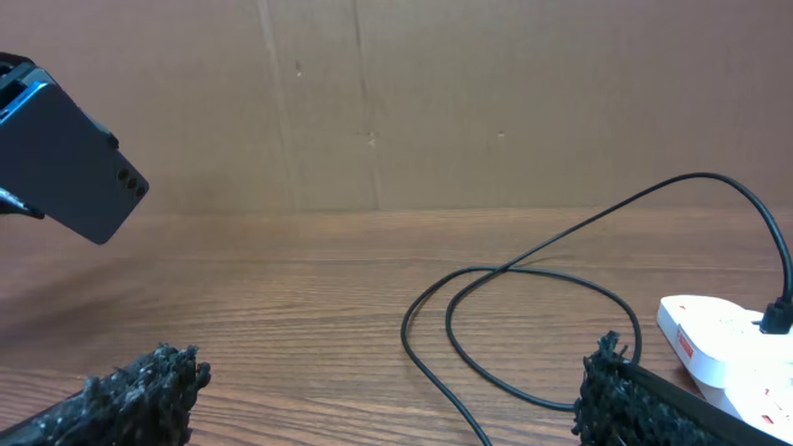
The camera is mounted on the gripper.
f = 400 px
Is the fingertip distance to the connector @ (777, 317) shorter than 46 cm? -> Yes
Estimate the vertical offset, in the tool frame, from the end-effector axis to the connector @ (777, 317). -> 9.1 cm down
